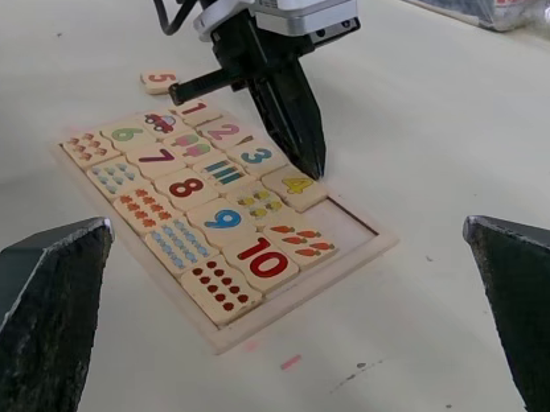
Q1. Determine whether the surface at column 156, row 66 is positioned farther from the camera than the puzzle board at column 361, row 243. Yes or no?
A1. yes

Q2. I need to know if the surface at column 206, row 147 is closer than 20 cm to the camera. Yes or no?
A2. no

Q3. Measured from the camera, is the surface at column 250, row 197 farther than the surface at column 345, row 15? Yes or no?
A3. yes

